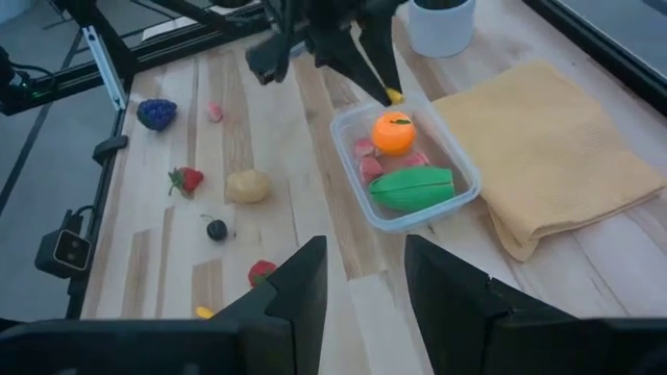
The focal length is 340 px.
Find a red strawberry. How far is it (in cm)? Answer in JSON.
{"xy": [186, 177], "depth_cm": 45.8}
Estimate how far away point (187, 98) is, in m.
0.605
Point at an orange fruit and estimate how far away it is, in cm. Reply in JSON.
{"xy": [392, 135], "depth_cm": 39.9}
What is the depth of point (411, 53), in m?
0.546
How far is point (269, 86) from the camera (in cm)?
57.3
